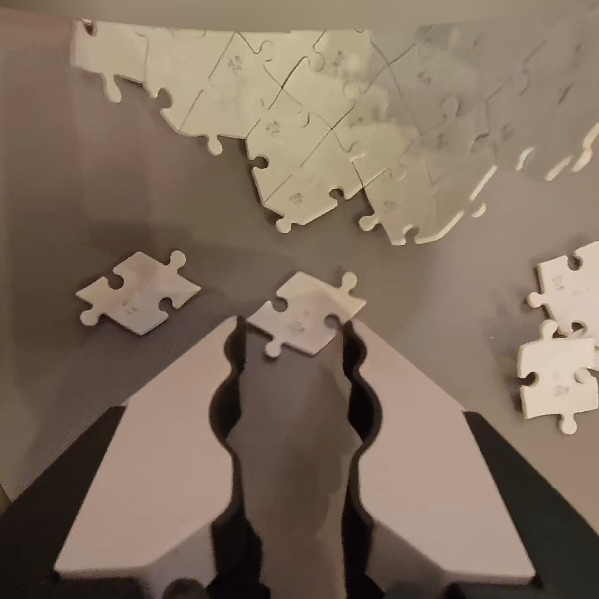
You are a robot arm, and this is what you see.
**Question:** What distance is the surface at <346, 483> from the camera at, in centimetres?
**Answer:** 14.1 cm

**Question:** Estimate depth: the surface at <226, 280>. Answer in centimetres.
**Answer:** 16.1 cm

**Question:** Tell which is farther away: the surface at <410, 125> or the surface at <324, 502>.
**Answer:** the surface at <410, 125>

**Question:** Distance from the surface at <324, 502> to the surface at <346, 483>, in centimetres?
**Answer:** 1.0 cm

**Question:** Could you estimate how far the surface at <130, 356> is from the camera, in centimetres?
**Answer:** 15.1 cm

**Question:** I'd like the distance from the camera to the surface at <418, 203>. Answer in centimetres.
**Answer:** 15.9 cm

